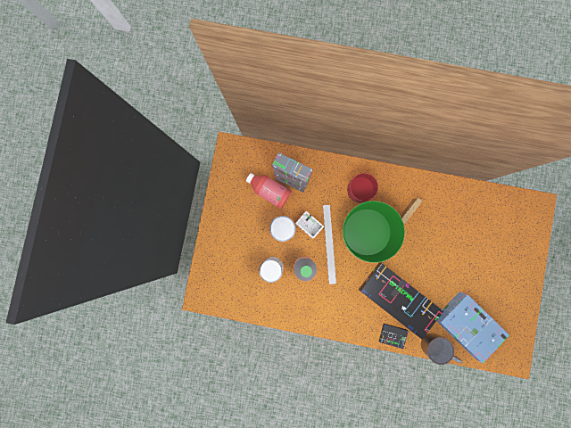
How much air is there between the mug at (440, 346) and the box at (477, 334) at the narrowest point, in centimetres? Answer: ~2.2 centimetres.
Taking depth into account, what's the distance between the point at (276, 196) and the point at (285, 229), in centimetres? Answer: ~11.4 centimetres.
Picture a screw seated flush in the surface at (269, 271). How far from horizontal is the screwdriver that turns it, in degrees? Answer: ~90°.
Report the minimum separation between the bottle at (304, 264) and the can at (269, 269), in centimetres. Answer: ~3.3 centimetres.
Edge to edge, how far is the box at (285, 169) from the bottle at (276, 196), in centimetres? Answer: ~0.9 centimetres.
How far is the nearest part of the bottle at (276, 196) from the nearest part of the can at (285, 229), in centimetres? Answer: ~2.5 centimetres.
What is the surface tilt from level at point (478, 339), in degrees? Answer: ~0°.
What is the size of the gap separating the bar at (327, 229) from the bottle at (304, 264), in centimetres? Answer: ~4.1 centimetres.
